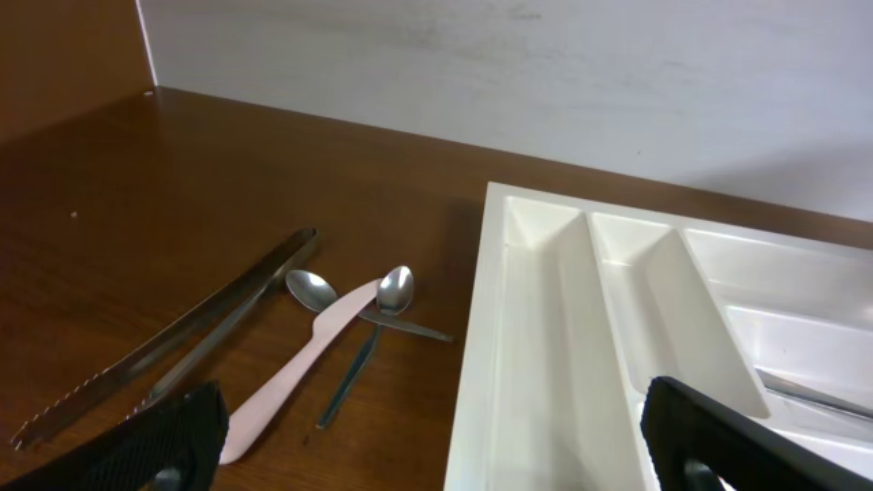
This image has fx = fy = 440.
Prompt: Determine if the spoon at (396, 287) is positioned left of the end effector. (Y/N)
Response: Y.

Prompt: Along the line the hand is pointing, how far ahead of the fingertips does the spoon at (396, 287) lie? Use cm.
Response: 21.2 centimeters.

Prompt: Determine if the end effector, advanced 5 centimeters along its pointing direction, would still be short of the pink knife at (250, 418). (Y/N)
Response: Y.

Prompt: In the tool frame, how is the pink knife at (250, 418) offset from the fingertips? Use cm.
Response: The gripper should go 10.6 centimeters to the left, 12.5 centimeters down and 11.1 centimeters forward.

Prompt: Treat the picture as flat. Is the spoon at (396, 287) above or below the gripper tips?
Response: In the picture, the spoon at (396, 287) is above the gripper tips.

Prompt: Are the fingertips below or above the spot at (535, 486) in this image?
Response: The fingertips appear above the spot at (535, 486) in the image.

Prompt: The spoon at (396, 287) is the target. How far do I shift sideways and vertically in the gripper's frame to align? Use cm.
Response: To center the spoon at (396, 287) on the tool axis, the gripper moves 3.1 centimeters to the left and 10.0 centimeters down.

